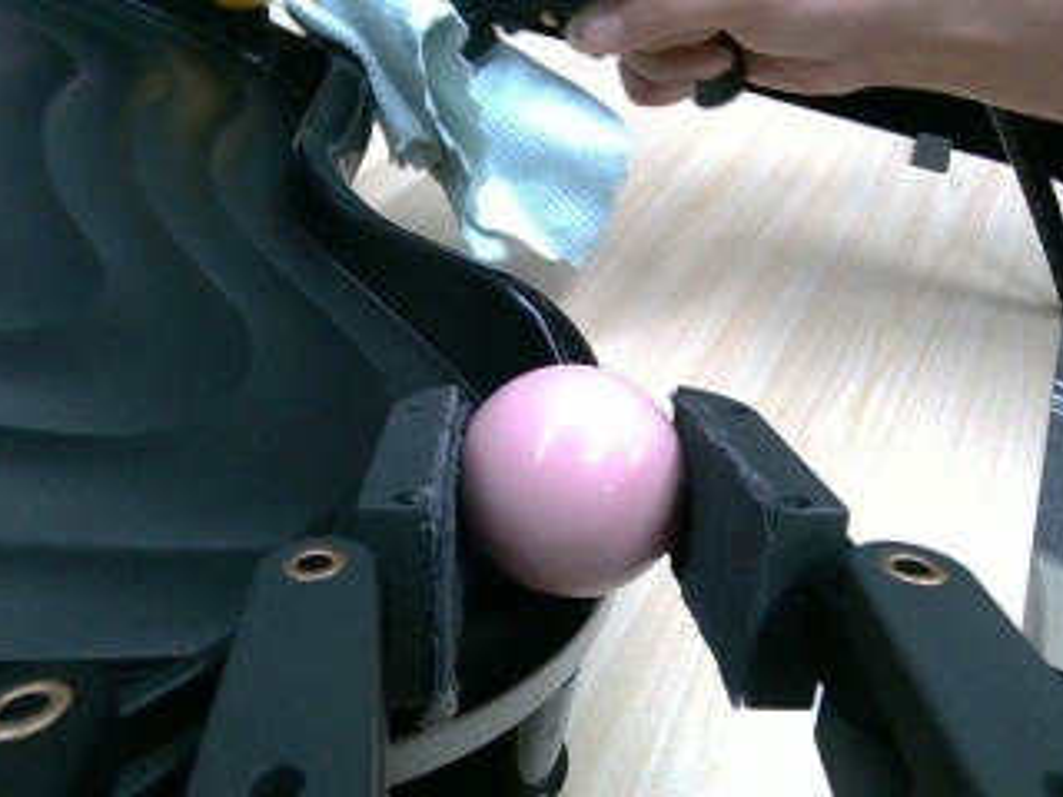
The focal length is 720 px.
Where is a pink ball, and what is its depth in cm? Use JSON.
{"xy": [569, 466], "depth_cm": 8.4}
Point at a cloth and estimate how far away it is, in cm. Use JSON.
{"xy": [513, 137], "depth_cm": 26.1}
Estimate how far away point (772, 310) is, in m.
0.338
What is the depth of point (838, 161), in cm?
44.2
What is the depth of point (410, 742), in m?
0.077
